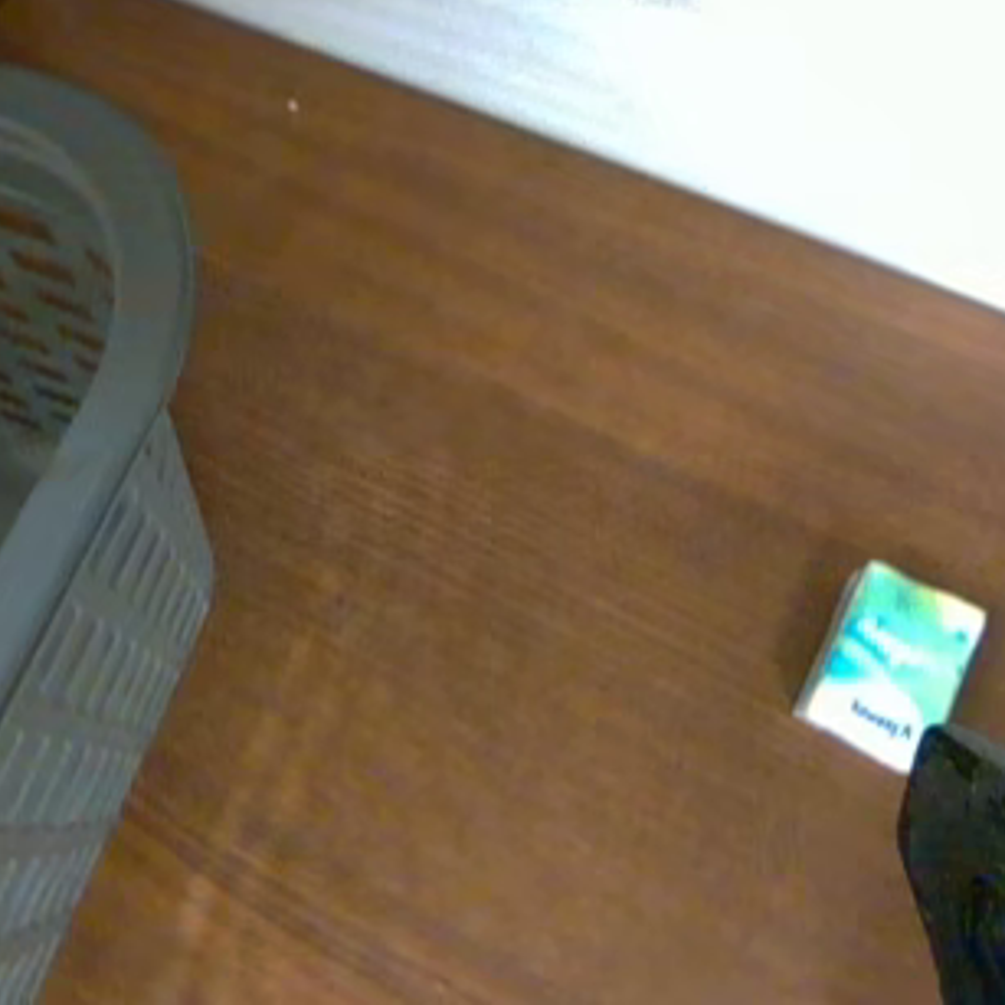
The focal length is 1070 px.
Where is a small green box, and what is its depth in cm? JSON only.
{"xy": [905, 630], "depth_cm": 45.9}
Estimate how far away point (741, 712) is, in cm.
47.7
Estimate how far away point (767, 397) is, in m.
0.533
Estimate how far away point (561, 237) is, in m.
0.577
